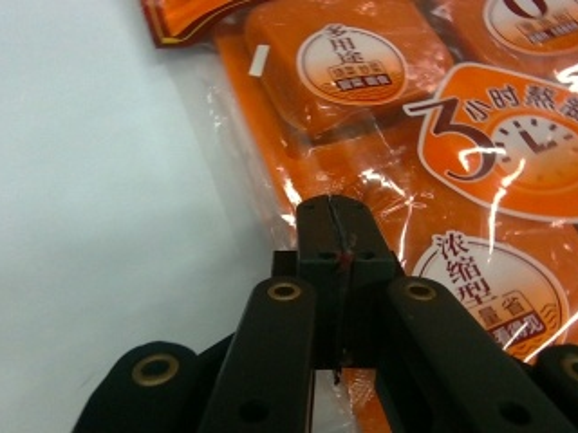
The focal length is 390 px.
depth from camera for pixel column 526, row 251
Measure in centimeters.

Roughly 10.2 cm.

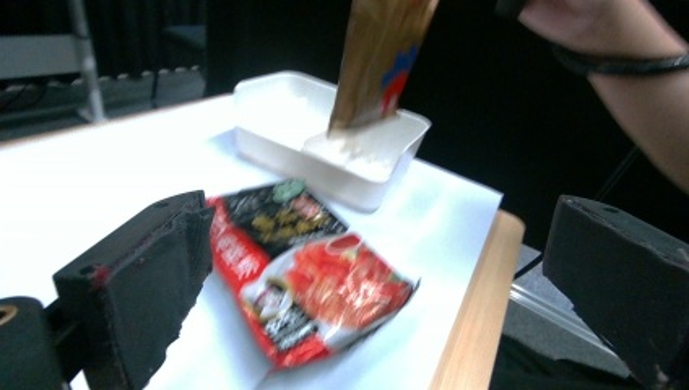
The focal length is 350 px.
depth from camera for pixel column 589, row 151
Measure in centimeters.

Roughly 69.6 cm.

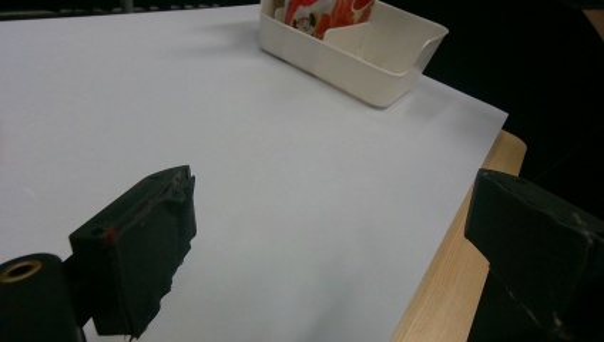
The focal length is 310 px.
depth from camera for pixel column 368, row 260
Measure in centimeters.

Roughly 21.7 cm.

